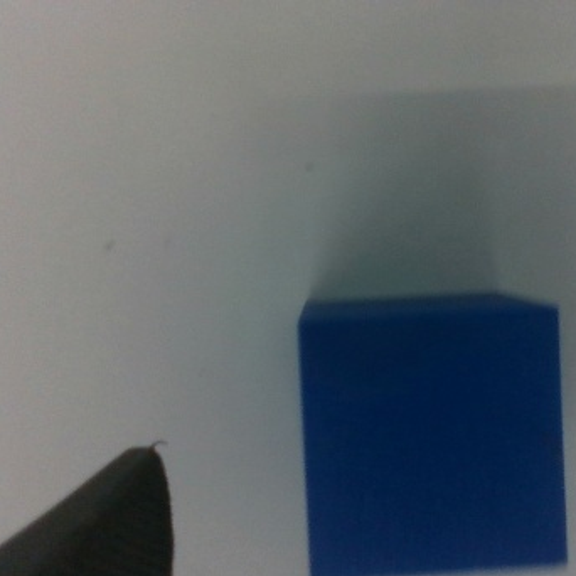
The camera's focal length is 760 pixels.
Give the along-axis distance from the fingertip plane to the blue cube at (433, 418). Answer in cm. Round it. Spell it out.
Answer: three centimetres
